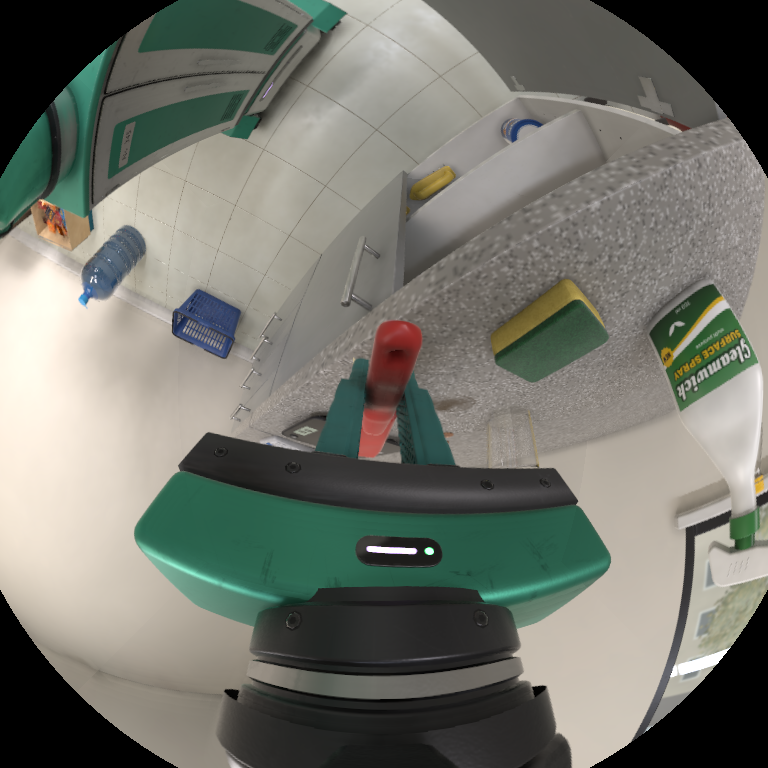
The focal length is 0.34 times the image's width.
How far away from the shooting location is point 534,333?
0.176 meters

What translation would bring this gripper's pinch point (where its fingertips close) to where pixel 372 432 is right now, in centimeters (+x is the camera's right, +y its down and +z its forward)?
(-0.8, 4.9, 1.5)

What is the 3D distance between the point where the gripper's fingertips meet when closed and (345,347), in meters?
0.090

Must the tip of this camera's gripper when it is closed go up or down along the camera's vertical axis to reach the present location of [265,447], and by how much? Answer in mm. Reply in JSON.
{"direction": "down", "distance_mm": 27}

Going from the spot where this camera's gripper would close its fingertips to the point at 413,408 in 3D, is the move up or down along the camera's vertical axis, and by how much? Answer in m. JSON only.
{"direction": "down", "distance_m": 0.020}

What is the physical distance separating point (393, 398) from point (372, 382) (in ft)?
0.065

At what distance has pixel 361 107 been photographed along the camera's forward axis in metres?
0.511

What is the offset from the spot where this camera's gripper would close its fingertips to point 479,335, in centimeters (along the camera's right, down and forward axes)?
(9.1, -3.8, 2.2)

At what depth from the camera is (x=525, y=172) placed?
0.329m

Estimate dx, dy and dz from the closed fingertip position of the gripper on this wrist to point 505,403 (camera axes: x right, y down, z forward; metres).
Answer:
(0.176, 0.035, 0.140)

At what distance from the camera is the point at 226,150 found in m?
0.593

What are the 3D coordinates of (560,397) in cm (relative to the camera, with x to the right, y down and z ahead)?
(25.5, 2.0, 32.0)

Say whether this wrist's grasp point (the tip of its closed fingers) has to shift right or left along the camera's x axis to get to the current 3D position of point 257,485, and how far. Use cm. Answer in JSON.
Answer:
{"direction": "left", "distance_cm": 3.2}

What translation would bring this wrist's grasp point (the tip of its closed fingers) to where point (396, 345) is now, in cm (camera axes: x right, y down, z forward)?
(0.7, -0.9, -10.3)

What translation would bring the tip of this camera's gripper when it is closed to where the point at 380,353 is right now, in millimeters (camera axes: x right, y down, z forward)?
(0, -6, -97)

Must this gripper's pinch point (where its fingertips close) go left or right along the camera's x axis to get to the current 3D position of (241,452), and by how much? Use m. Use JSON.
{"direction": "left", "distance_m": 0.042}

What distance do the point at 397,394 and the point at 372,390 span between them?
0.014 metres

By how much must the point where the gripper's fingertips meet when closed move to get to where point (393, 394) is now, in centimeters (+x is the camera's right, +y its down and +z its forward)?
(0.7, 1.3, -6.4)

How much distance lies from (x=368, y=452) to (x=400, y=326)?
24.9 cm

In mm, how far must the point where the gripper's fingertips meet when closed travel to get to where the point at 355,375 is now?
44
